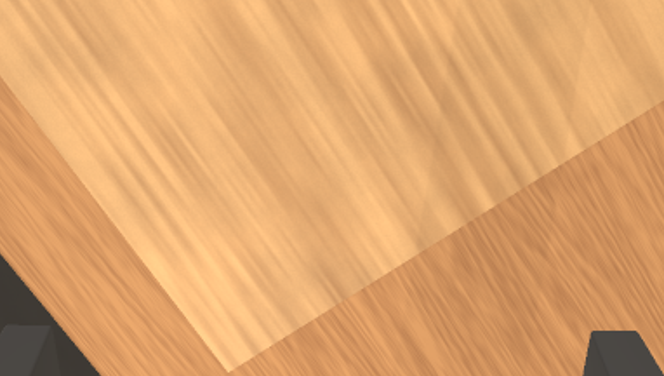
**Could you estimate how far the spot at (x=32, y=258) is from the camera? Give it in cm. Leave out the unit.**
42.1

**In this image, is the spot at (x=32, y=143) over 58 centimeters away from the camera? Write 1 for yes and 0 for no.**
0

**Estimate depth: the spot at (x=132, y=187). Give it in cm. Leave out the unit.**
41.5

